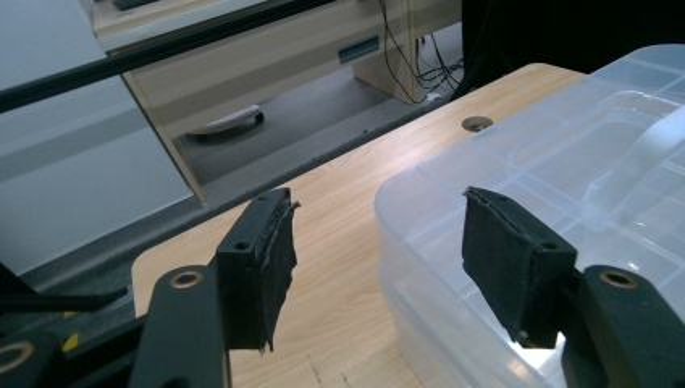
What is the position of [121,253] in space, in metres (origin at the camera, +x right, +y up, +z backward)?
(-0.873, -0.235, -1.374)

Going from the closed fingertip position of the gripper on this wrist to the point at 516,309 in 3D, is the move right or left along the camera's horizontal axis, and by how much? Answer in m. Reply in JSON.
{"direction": "right", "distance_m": 0.029}

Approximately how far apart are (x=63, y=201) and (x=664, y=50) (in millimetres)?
1574

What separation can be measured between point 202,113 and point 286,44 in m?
0.424

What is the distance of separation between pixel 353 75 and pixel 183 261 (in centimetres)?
198.5

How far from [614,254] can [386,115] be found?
152.1cm

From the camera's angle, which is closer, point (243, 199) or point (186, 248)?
point (186, 248)

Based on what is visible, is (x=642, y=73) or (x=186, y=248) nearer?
(x=642, y=73)

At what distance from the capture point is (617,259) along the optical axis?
33.2 centimetres

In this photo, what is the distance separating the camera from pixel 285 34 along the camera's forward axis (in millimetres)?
1348

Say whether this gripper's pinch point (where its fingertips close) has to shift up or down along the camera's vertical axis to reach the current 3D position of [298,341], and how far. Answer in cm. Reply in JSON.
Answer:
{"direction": "down", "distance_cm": 13.8}

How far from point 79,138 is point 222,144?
74.7 centimetres

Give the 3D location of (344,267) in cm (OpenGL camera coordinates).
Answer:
(0.2, -8.4, -40.0)

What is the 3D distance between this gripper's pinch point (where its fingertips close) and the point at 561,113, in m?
0.236

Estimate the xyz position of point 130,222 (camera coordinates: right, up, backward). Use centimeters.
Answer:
(-85.1, -11.5, -139.1)

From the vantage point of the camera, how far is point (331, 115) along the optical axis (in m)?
1.892

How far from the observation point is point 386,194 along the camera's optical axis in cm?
22.2

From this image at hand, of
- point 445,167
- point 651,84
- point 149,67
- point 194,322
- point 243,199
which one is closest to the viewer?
point 194,322

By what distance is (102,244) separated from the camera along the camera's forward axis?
1.366 metres

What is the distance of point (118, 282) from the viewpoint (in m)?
1.264

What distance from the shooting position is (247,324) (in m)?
0.075

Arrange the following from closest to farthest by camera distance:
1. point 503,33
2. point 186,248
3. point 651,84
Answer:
point 651,84
point 186,248
point 503,33

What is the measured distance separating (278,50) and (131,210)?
85.3cm

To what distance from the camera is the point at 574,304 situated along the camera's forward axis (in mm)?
67

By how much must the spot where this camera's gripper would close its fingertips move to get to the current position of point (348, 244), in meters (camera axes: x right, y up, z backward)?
(-0.004, -0.055, -0.312)

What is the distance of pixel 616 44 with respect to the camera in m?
0.974
